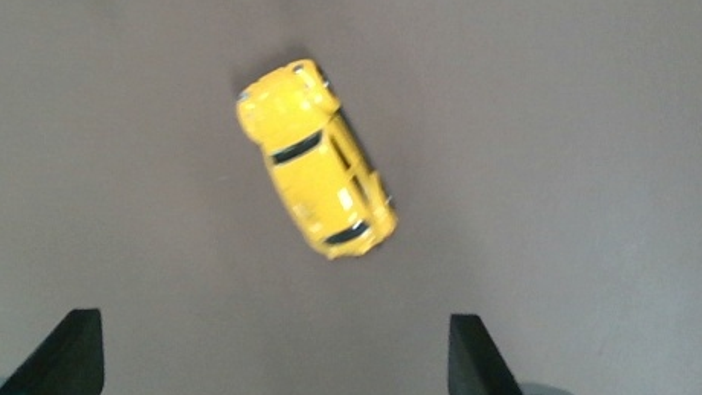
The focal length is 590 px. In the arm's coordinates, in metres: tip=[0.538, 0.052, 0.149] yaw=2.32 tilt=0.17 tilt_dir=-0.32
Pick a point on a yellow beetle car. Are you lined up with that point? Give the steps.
Yellow beetle car: pixel (334, 195)
Where the gripper would land: (330, 190)
Offset right in the picture: about 0.002 m
Offset up in the picture: about -0.003 m
Picture right, in the arm's axes = (cos(yaw), sin(yaw)) = (cos(2.32), sin(2.32)) = (-0.681, 0.732)
Picture up, in the arm's axes = (-sin(yaw), cos(yaw)) = (-0.732, -0.681)
Move = offset right * picture right + offset up * picture up = 0.002 * (-0.681, 0.732) + (-0.003) * (-0.732, -0.681) = (0.001, 0.004) m
New position = tip + move = (0.538, 0.052) + (0.001, 0.004) = (0.539, 0.056) m
Length of the move = sqrt(0.001^2 + 0.004^2) = 0.004 m
Lined up (within 0.02 m)? 0.004 < 0.02, so yes
